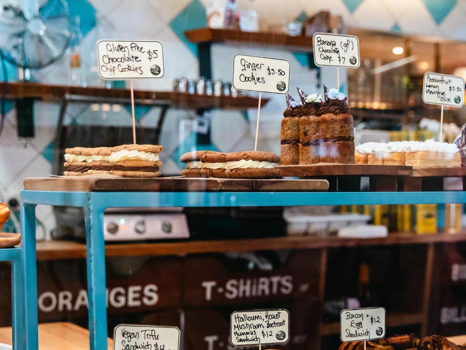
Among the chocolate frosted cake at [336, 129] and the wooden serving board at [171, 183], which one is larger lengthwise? wooden serving board
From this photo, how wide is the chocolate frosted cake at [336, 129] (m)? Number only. 0.05
